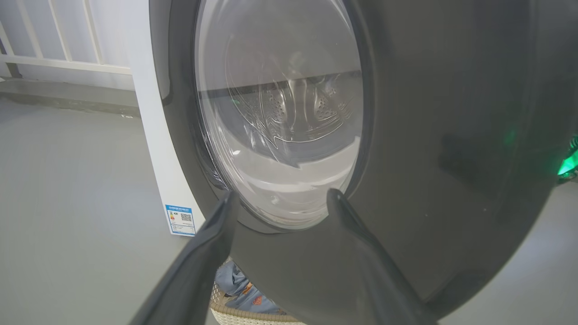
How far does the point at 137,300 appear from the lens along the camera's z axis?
0.47m

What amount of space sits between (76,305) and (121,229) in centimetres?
21.3

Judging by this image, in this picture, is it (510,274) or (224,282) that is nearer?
(224,282)

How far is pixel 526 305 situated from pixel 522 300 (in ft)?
0.04

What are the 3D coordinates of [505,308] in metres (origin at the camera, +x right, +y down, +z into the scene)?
(0.579, 0.405, 0.550)

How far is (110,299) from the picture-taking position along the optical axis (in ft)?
1.53

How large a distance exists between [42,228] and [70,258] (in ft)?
0.54

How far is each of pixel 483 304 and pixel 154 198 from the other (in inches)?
39.91

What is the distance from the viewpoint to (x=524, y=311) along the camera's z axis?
0.54 m

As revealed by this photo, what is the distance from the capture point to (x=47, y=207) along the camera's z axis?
0.65 m

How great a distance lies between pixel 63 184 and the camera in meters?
0.74

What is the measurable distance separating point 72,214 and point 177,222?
358 millimetres

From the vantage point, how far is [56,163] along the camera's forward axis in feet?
2.73

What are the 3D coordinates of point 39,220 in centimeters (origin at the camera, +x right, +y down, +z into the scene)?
(-71.5, 18.5, 60.4)

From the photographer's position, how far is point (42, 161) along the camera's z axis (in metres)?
0.82

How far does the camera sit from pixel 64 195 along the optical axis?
0.70 metres

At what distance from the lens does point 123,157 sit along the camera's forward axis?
908 millimetres

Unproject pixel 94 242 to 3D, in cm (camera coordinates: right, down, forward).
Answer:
(-51.8, 23.1, 57.6)

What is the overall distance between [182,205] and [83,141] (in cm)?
78.3
